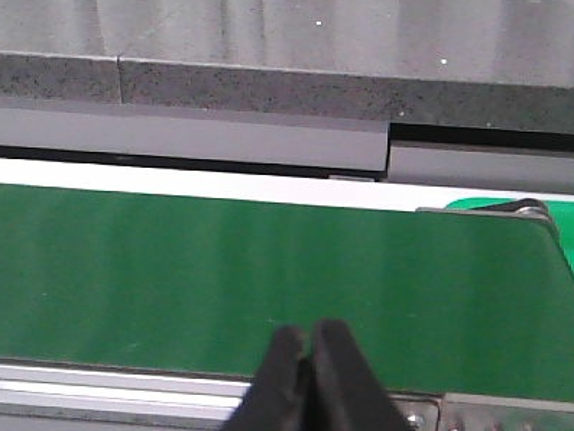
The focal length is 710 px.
Roughly how far is the metal end plate located at (540, 428) from the spot at pixel (479, 245) in the actual scene (cm)? Leave out the unit.
12.3
Looking at this photo, what's the depth of the metal end plate located at (540, 428) (cm)? Leave out the unit.
27.1
Length of the straight line joining the spot at pixel (60, 146) and the spot at pixel (107, 197) (cm)? Leave out the unit.
23.2
Which sits closer to the camera, the spot at pixel (372, 101) or the spot at pixel (107, 197), in this frame?
spot at pixel (107, 197)
